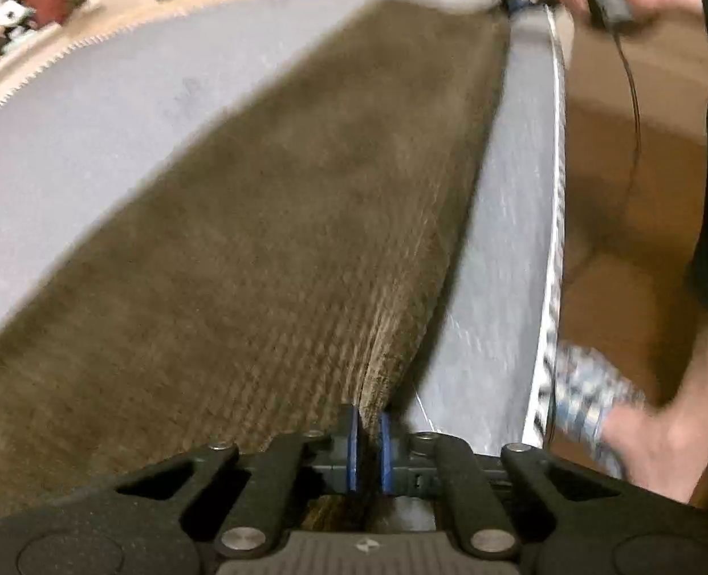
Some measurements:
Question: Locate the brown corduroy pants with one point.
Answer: 246,229

